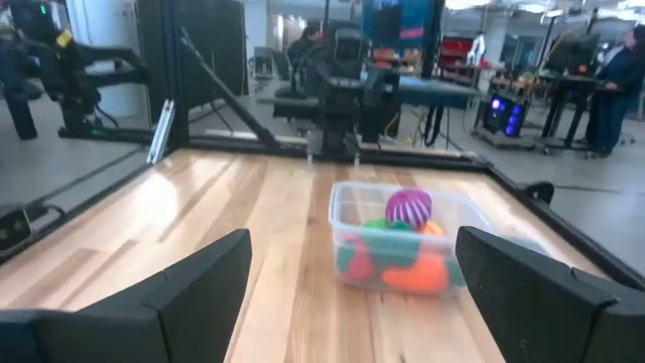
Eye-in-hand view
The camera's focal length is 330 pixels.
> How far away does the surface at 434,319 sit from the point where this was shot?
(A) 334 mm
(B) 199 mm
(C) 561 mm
A
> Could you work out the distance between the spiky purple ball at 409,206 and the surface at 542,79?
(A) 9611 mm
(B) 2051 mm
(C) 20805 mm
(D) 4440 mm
D
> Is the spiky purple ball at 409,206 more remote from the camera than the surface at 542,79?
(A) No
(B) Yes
A
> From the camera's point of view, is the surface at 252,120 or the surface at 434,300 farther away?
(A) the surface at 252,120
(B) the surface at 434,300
A
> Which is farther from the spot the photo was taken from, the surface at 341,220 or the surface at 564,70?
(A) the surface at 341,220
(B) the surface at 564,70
B
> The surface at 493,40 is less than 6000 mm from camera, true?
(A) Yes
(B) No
A
